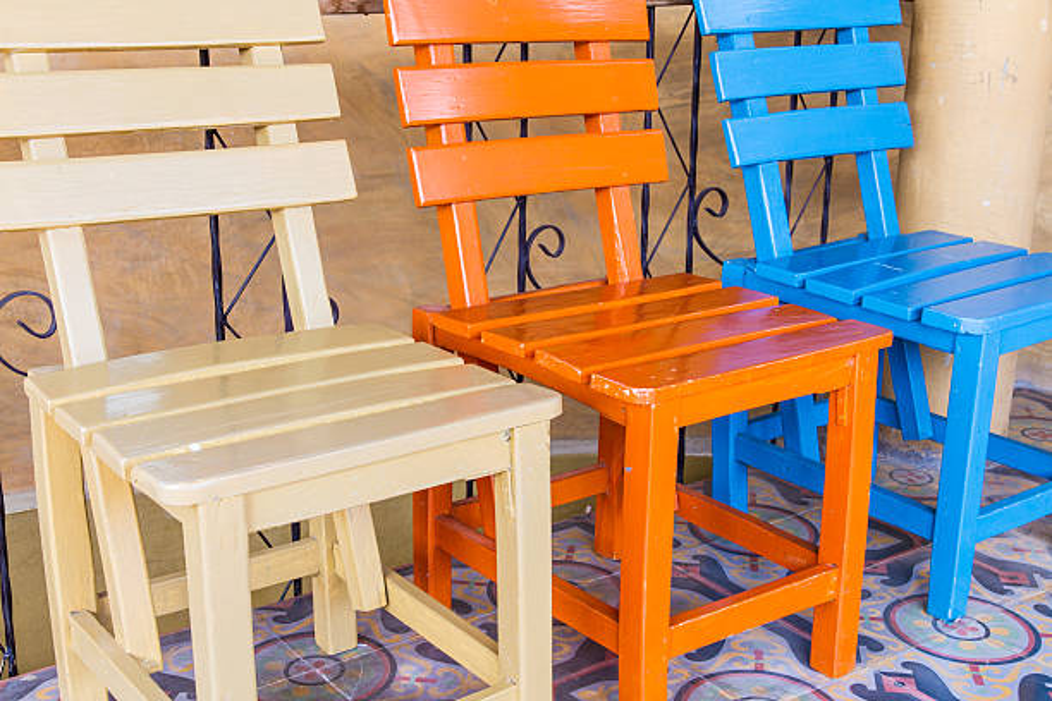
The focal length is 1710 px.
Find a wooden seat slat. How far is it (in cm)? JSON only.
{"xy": [341, 442], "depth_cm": 154.8}
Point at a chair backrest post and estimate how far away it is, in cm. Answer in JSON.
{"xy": [459, 213], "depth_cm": 204.3}
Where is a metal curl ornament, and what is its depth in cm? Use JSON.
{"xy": [710, 213], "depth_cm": 267.5}
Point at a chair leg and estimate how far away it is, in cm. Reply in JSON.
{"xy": [846, 518], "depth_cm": 194.5}
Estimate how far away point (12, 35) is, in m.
1.78
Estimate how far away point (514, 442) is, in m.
1.66
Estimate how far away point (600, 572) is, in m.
2.29
